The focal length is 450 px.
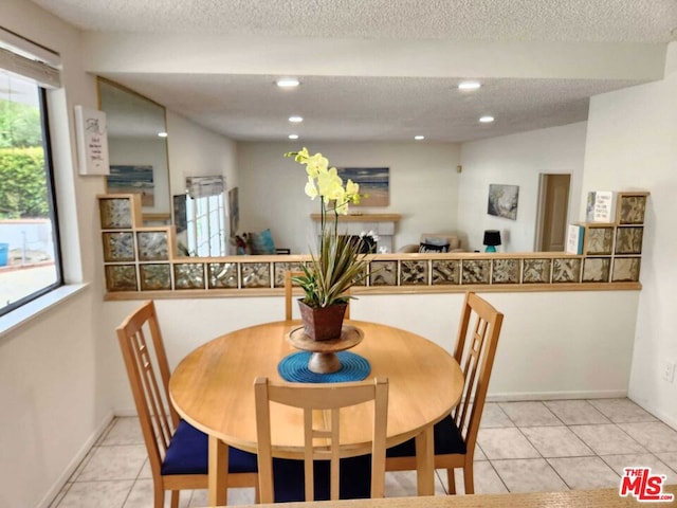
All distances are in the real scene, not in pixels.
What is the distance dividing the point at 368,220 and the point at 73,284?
595cm

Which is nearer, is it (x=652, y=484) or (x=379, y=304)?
(x=652, y=484)

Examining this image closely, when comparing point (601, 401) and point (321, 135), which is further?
point (321, 135)

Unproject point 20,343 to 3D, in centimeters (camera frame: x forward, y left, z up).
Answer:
(182, 127, -36)

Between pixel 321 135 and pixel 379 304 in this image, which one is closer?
pixel 379 304

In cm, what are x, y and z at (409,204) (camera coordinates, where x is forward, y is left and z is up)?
(812, -128, 88)

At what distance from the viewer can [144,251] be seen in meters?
2.63

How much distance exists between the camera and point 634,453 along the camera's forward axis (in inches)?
96.2

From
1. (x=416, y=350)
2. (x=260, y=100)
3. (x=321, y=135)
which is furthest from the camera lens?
(x=321, y=135)

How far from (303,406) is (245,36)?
2012 mm

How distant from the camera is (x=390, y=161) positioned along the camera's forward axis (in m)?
7.94

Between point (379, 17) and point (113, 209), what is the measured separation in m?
1.74

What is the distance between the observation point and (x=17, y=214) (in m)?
1.90

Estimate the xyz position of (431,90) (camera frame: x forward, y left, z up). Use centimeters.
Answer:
(288, -59, 104)

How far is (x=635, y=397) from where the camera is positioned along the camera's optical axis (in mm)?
2979

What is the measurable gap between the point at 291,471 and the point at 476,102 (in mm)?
2861

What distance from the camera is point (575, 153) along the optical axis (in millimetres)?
4594

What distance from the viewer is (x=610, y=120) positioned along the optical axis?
297 centimetres

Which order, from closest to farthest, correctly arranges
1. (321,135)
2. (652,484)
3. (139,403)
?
(652,484) < (139,403) < (321,135)

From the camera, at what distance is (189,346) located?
8.99ft

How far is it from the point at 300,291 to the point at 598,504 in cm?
214

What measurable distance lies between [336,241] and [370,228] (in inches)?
252

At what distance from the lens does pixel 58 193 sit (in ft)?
7.29
